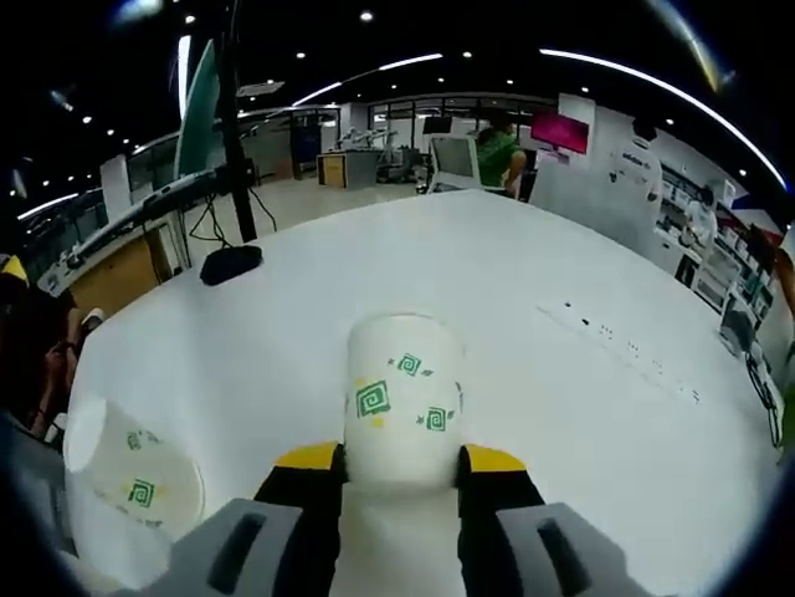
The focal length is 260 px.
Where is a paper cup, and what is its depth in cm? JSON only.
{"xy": [404, 397], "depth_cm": 10.0}
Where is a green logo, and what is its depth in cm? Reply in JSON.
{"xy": [374, 397], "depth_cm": 10.3}
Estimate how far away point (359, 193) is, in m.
4.07
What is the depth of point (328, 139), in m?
4.89
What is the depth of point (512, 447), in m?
0.15
